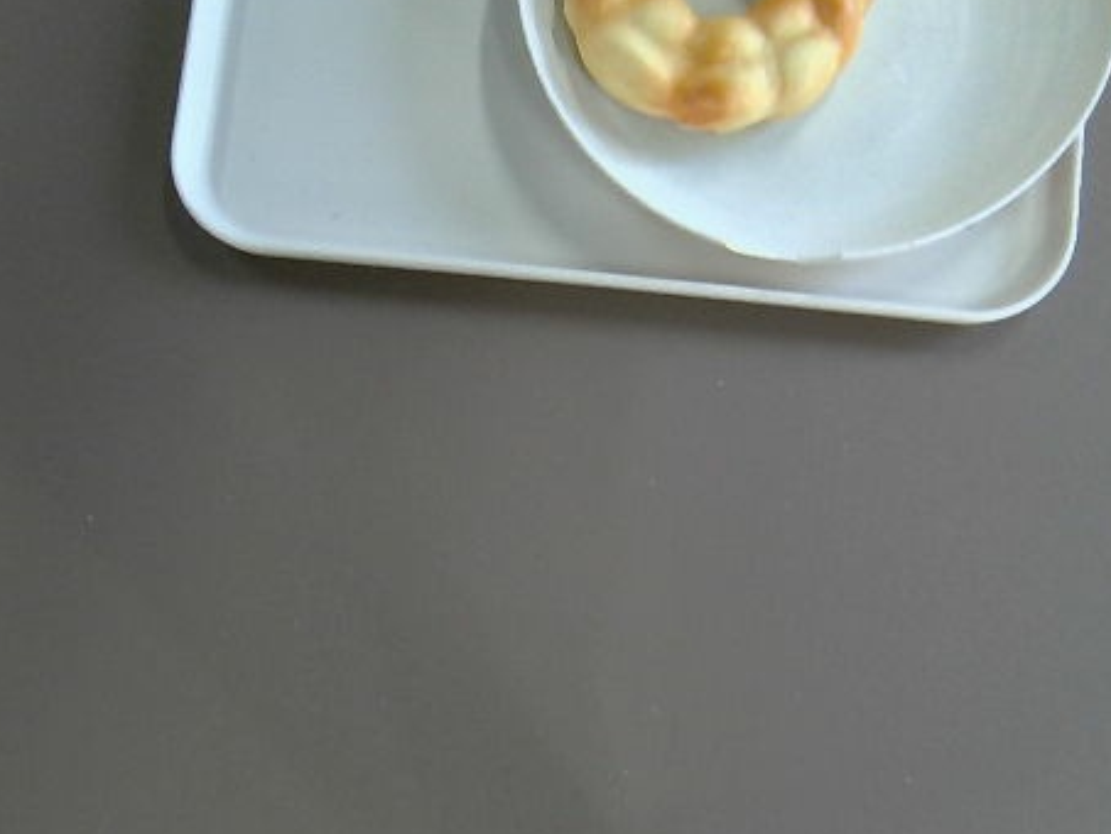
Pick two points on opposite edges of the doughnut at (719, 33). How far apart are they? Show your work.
Physical size ≈ 8.6 cm
Opposite edges: (582, 58), (847, 58)
Apparent size = 847 - 582 = 265 px
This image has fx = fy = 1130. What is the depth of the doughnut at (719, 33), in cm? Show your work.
Distance from the camera = focal length * physical size / apparent size = 1130 * 8.6 / 265 = 36.7 cm
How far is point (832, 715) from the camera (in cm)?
37.6
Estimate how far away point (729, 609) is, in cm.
38.0
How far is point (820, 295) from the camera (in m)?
0.379
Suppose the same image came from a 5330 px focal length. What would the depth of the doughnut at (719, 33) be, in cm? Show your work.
Distance from the camera = focal length * physical size / apparent size = 5330 * 8.6 / 265 = 173.0 cm
